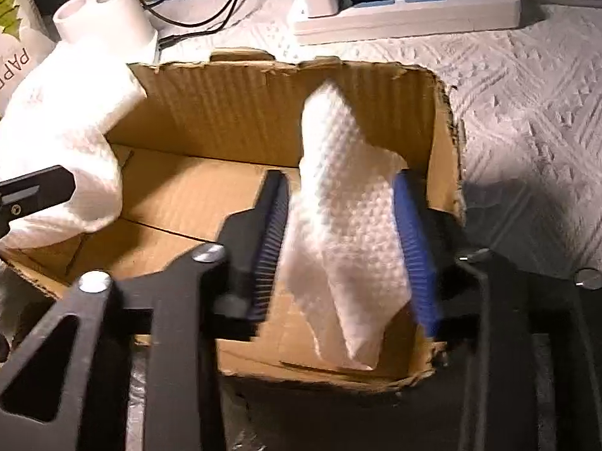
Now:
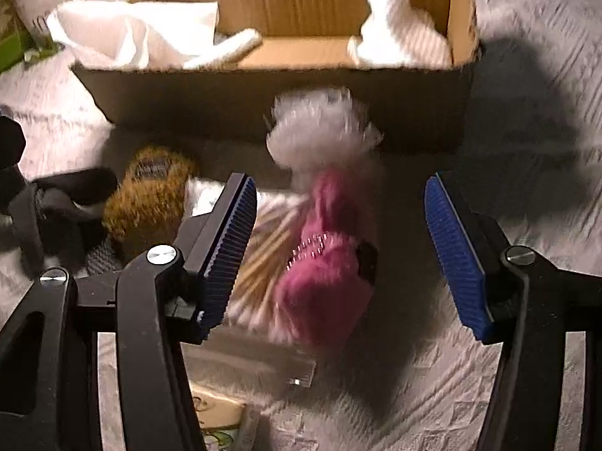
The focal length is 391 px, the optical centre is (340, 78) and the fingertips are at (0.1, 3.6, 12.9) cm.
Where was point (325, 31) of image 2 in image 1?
[255, 159]
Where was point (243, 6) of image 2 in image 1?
[148, 116]
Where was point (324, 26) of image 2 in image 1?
[252, 152]
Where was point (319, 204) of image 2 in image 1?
out of view
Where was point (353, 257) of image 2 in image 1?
out of view
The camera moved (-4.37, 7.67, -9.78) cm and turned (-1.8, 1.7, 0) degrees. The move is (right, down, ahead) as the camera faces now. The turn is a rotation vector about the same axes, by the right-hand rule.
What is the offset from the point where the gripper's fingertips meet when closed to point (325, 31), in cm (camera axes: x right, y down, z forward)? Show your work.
Same point in image 1: (255, 159)
Lens distortion: small
With the camera's turn undone = (255, 159) rotated by (1.8, -1.7, 0) degrees = (243, 147)
Parallax in y = 147 - 31 = 116 px
Pixels from centre = 147 - 78 = 69 px
Depth = (focal length · move down - pixels from centre · move ahead) / parallax = (391 · 7.67 - 69 · (-9.78)) / 116 = (2998.97 - (-674.82)) / 116 = 3673.79 / 116 = 31.7 cm
Right of the camera = (x - centre x) · depth / focal length = (325 - 340) · 31.7 / 391 = -1.2 cm
Down from the camera = (y - centre y) · depth / focal length = (31 - 78) · 31.7 / 391 = -3.8 cm
From the fingertips = (right, down, depth) - fingertips = (-1.2, -3.8, 31.7) - (0.1, 3.6, 12.9) = (-1.3, -7.4, 18.8) cm
Between the fingers? no
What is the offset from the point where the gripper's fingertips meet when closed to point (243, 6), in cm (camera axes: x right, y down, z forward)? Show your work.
Same point in image 1: (148, 116)
Lens distortion: too large to triangulate
Depth ≈ 31.5 cm
Right of the camera ≈ -8.1 cm
Down from the camera ≈ -6.0 cm
From the fingertips = (right, down, depth) - fingertips = (-8.1, -6.0, 31.5) - (0.1, 3.6, 12.9) = (-8.2, -9.6, 18.6) cm
Between the fingers? no
